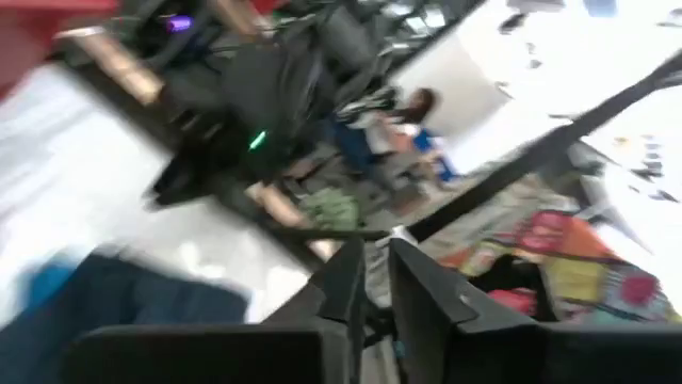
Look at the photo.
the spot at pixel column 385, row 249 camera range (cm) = 80
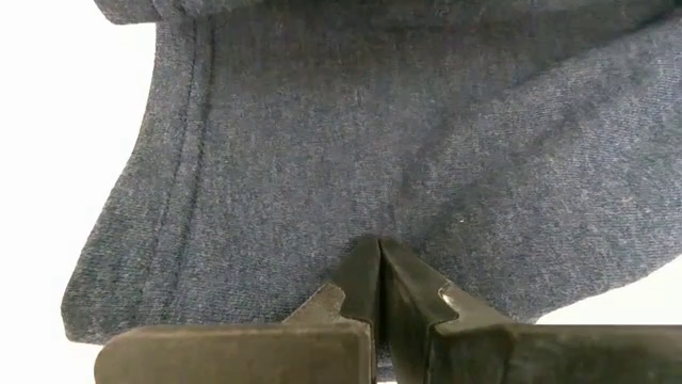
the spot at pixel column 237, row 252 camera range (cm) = 11
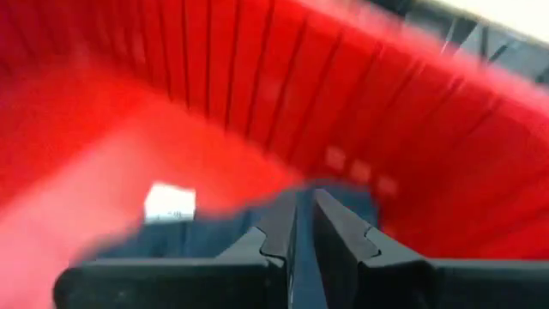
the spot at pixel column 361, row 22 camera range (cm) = 17
